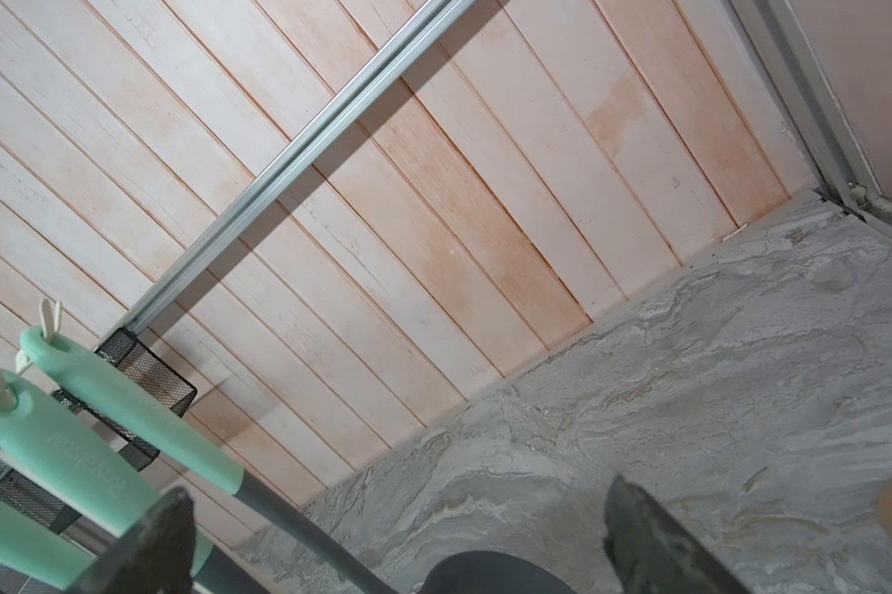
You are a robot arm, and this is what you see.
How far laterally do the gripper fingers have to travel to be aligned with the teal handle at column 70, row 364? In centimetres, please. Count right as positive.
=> -13.9
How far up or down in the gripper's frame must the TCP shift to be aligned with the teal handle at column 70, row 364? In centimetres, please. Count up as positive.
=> -4.2
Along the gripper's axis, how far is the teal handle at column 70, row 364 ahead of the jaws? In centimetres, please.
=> 9.1
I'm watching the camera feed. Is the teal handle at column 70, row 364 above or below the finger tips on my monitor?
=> above
